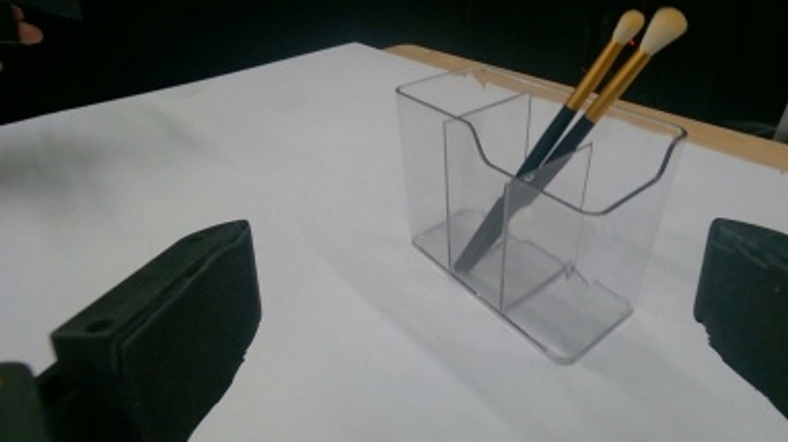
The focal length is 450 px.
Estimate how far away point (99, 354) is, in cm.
5.4
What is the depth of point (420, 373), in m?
0.207
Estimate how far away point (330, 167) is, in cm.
38.0
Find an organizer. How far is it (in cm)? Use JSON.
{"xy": [556, 276], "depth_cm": 18.4}
